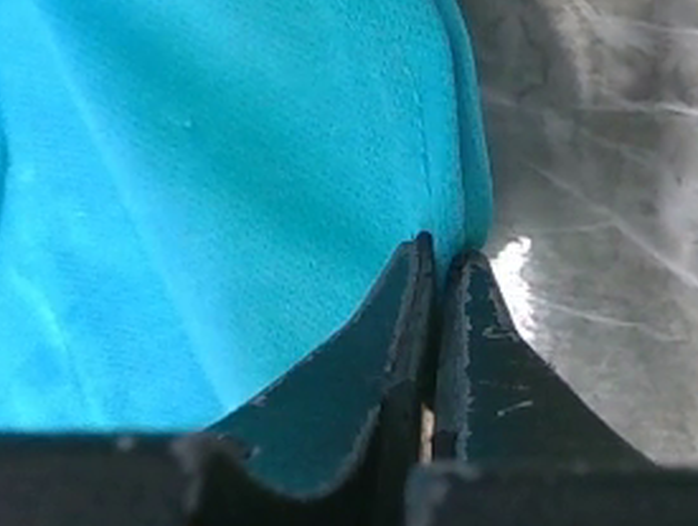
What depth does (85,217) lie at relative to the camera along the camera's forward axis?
0.214 m

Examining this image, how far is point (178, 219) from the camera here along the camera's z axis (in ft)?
0.648

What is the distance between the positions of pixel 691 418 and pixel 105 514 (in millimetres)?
171

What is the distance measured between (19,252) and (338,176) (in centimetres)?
7.8

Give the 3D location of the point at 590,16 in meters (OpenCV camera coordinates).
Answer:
(0.043, -0.044, 0.171)

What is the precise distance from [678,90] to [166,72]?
9.6 cm

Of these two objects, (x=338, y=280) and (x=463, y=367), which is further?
(x=338, y=280)

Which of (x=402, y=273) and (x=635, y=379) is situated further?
(x=635, y=379)

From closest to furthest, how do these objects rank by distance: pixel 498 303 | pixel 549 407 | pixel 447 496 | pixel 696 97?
pixel 447 496 → pixel 549 407 → pixel 498 303 → pixel 696 97

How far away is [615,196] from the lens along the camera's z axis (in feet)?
0.590

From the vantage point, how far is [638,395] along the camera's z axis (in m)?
0.190

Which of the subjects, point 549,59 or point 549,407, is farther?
point 549,59

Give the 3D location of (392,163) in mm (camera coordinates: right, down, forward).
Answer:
(8, -18, 182)

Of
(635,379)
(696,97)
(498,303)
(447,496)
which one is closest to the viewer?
(447,496)

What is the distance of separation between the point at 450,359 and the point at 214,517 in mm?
64

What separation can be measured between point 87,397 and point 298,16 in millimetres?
98

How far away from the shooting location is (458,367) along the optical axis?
0.099 meters

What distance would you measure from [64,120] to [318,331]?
2.61 inches

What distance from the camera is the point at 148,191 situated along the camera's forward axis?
0.198 m

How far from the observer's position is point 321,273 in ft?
0.631

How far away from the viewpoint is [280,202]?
19.2 cm

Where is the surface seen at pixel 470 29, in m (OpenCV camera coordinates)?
(0.022, -0.043, 0.180)

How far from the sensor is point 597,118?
0.176 meters
